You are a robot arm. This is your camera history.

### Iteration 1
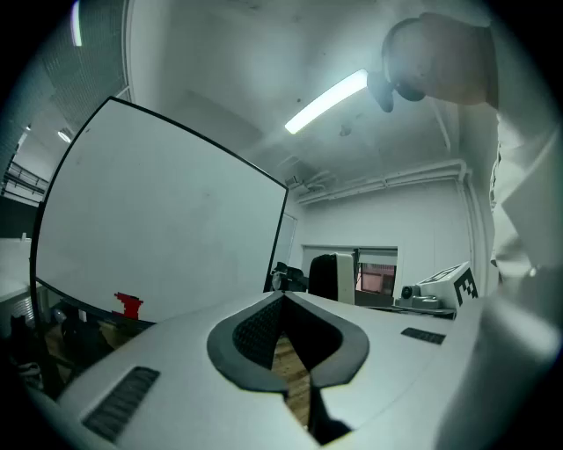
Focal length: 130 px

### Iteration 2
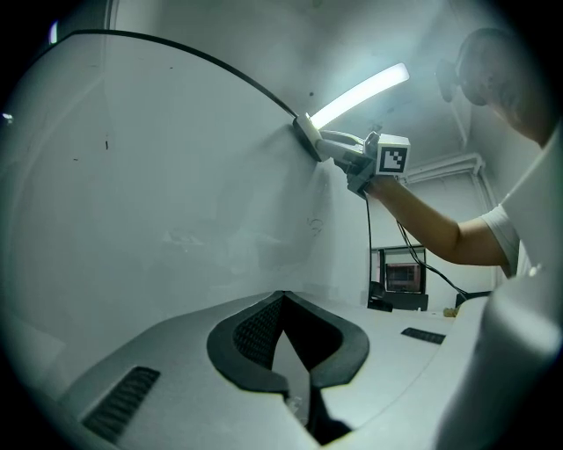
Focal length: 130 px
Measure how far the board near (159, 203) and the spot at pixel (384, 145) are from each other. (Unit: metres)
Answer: approx. 0.34 meters
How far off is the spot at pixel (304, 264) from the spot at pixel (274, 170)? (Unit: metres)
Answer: approx. 0.16 meters
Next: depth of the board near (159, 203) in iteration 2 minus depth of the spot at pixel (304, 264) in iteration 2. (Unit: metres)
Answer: approx. -0.12 meters
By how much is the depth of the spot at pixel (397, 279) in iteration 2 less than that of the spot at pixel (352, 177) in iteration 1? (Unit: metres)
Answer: 0.67 meters
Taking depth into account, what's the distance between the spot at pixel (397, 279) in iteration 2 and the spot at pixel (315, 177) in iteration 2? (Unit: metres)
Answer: approx. 2.62 meters
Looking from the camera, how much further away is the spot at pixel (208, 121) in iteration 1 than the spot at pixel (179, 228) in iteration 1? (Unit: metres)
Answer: approx. 1.49 meters
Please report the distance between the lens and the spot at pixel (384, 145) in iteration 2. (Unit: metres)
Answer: approx. 0.19 meters
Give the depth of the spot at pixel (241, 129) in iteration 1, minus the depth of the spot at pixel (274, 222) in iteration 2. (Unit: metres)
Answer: 2.15 meters
